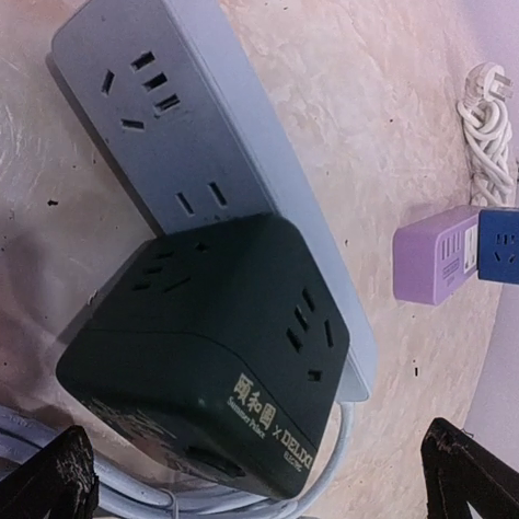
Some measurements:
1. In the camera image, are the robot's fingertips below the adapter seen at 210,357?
yes
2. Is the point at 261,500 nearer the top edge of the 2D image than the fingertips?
no
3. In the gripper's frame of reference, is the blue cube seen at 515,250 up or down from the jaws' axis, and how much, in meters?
0.022 m down
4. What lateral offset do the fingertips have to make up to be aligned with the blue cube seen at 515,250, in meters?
0.208 m right
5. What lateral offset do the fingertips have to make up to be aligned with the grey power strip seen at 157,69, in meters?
0.024 m left
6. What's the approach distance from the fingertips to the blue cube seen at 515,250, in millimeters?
about 171 mm
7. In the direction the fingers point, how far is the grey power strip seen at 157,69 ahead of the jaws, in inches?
about 1.4 in
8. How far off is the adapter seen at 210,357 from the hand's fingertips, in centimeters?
about 4.2 cm
